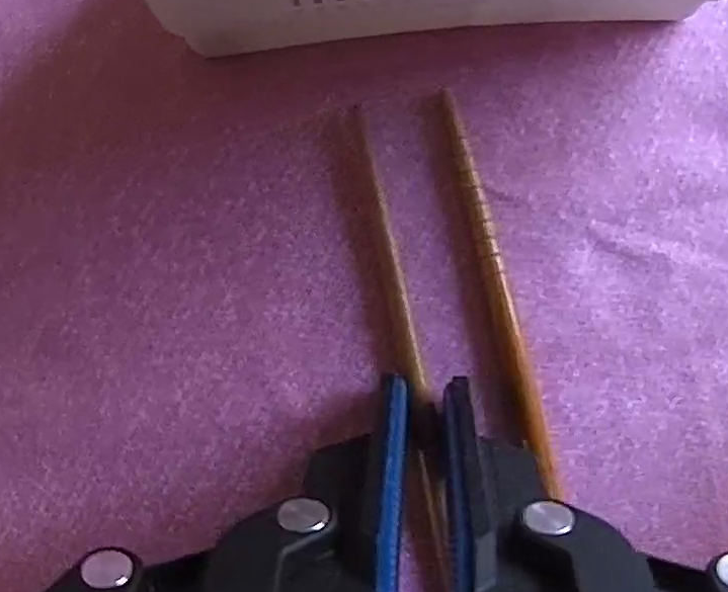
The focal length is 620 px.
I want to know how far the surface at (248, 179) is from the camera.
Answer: 13.5 cm
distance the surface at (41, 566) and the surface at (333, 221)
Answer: 11.3 cm
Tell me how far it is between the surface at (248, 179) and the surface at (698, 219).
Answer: 10.6 cm
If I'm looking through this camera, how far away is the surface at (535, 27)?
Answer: 13.7 cm
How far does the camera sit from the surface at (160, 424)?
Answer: 13.2 cm
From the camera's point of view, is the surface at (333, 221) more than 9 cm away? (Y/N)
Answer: Y
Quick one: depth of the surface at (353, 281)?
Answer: 13.4 cm
